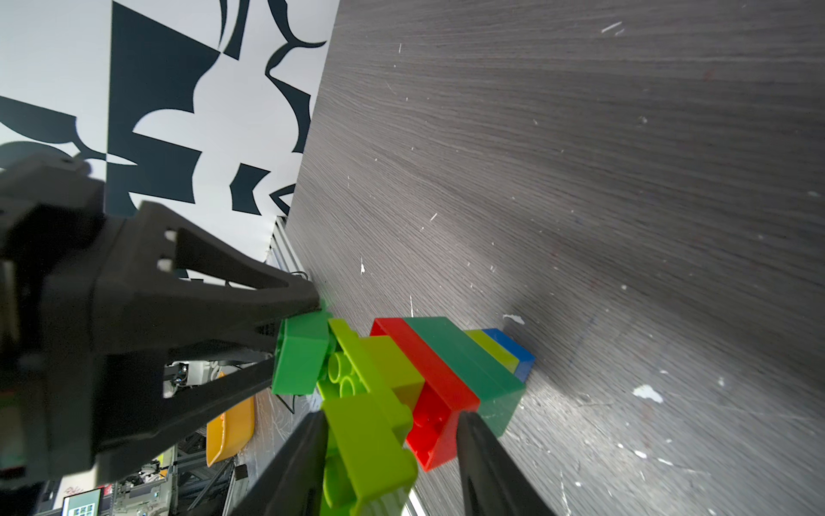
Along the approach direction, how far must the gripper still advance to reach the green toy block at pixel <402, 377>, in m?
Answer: 0.028 metres.
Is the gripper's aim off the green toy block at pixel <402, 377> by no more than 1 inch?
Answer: Yes.
